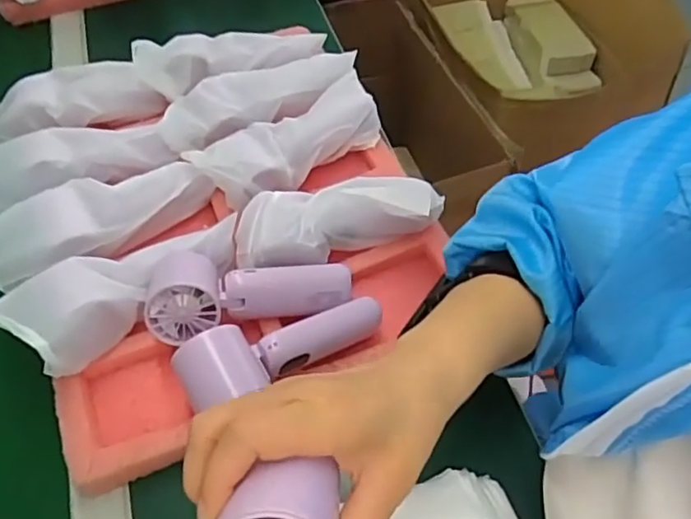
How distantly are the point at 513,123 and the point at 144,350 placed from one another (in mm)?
703

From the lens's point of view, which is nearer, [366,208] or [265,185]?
[366,208]

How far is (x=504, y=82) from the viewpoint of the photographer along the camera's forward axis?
1.49m

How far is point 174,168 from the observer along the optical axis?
55.3 cm

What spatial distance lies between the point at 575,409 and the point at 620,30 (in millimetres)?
1273

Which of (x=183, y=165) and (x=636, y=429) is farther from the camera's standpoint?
(x=183, y=165)

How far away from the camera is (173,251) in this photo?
19.10 inches

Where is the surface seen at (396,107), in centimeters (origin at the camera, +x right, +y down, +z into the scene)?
(12.1, -36.4, 147.2)

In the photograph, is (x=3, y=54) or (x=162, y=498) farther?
(x=3, y=54)

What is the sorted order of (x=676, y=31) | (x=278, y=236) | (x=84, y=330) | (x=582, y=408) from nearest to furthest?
(x=582, y=408), (x=84, y=330), (x=278, y=236), (x=676, y=31)

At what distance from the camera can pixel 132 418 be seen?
46.0 cm

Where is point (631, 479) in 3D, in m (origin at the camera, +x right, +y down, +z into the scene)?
(0.133, 0.102, 0.285)

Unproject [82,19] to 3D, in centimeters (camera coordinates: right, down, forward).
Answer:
(-34.1, -31.1, 79.7)

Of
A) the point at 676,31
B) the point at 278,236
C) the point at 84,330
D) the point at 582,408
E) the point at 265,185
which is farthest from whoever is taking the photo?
the point at 676,31

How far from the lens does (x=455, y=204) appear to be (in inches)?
38.83

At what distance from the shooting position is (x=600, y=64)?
1.39m

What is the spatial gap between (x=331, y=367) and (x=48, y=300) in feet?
0.70

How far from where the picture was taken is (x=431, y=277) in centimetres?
52.4

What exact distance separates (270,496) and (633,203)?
0.751ft

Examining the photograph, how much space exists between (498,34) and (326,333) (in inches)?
48.99

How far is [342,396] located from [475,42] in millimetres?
1320

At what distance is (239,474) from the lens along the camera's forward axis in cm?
25.6

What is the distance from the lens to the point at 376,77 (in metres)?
1.41
